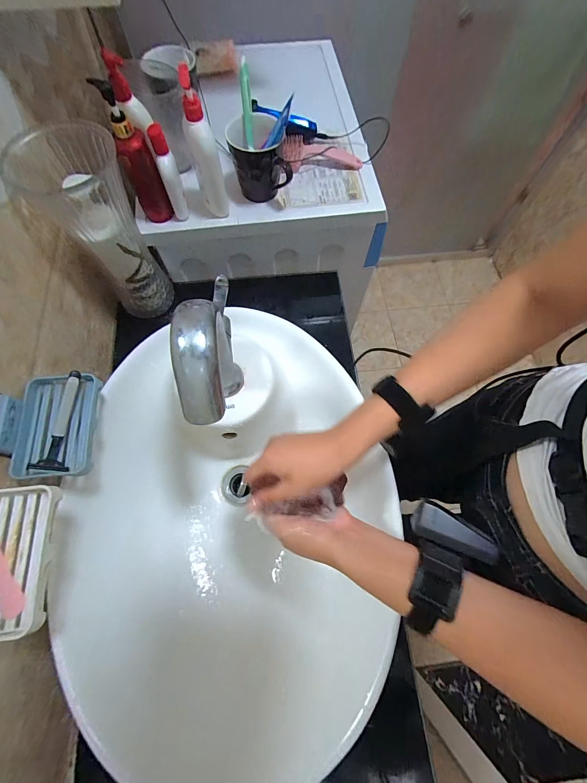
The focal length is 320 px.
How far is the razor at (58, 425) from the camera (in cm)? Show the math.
Edge pixels: (79, 372), (36, 470)
Physical span parallel to the image plane: about 12.9 cm
Apparent span = sqrt((79 - 36)^2 + (470 - 372)^2) = 107 px
Depth = focal length * physical span / apparent span = 320 * 12.9 / 107 = 38.6 cm
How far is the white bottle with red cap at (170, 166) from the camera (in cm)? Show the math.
Edge pixels: (152, 122), (184, 221)
Physical span parallel to the image plane: about 17.4 cm
Apparent span = sqrt((184 - 152)^2 + (221 - 122)^2) = 104 px
Depth = focal length * physical span / apparent span = 320 * 17.4 / 104 = 53.5 cm
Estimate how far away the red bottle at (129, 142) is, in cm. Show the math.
Edge pixels: (104, 79), (160, 223)
Physical span parallel to the image plane: about 24.6 cm
Apparent span = sqrt((160 - 104)^2 + (223 - 79)^2) = 155 px
Depth = focal length * physical span / apparent span = 320 * 24.6 / 155 = 50.8 cm
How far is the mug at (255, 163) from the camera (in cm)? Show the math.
Edge pixels: (240, 117), (266, 202)
Physical span parallel to the image plane: about 16.2 cm
Apparent span = sqrt((266 - 240)^2 + (202 - 117)^2) = 89 px
Depth = focal length * physical span / apparent span = 320 * 16.2 / 89 = 58.2 cm
